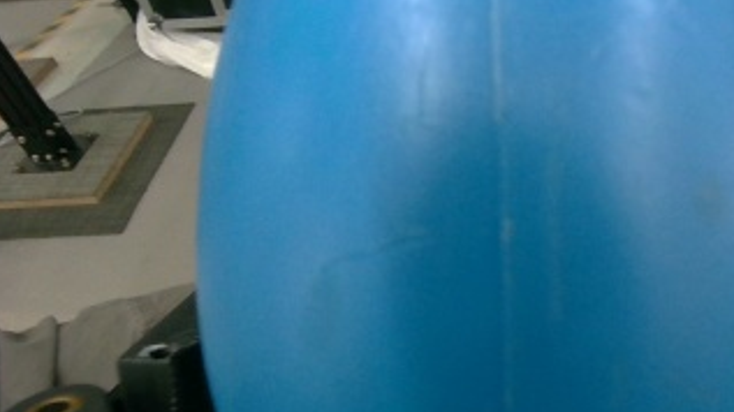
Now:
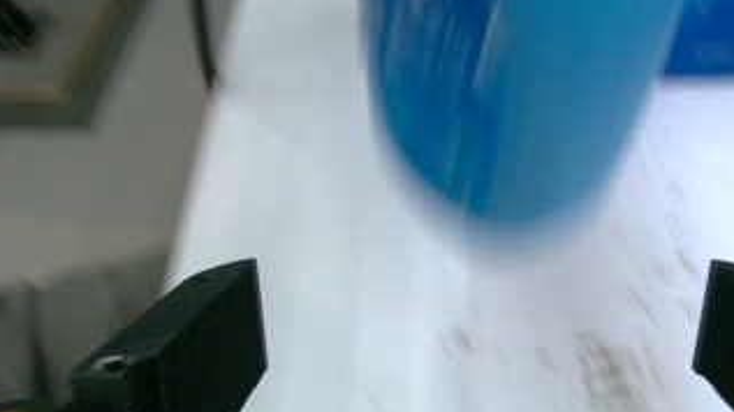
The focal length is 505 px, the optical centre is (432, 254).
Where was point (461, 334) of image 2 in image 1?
hidden
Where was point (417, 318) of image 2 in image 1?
hidden
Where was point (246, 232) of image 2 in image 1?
hidden
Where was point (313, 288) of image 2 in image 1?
hidden
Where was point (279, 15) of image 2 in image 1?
hidden
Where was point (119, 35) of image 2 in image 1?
[155, 151]
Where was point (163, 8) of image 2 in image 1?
[197, 126]
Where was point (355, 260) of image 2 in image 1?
hidden
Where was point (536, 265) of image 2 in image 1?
hidden
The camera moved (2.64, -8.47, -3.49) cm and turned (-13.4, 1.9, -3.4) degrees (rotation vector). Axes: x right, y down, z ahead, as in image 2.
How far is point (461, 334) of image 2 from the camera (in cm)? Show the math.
Match in image 1: hidden, so can't triangulate
Depth ≈ 26.5 cm
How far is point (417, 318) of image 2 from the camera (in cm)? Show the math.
Match in image 1: hidden, so can't triangulate
Depth ≈ 26.9 cm
